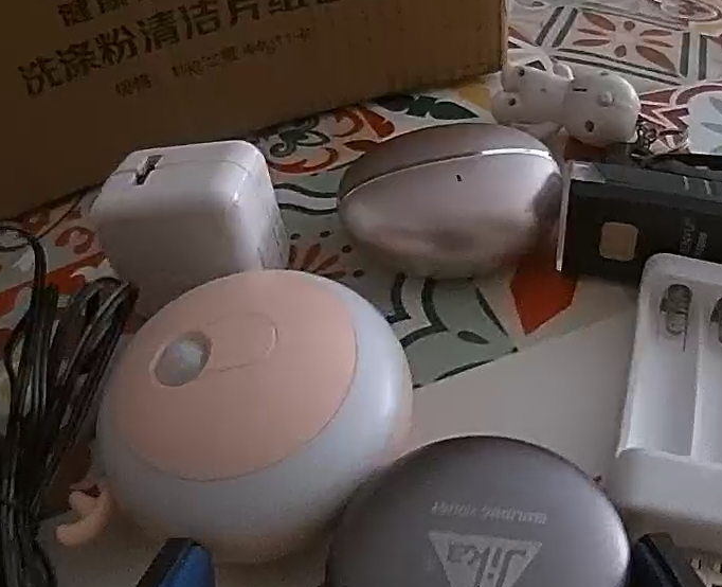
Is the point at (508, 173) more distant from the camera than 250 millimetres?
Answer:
No
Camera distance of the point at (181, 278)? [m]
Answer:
0.171 metres
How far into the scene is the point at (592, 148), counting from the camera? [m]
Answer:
0.214 metres
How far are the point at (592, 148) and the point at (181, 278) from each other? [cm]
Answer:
14.3 centimetres
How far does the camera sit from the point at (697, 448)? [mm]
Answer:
126 millimetres
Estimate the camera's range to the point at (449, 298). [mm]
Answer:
177 millimetres
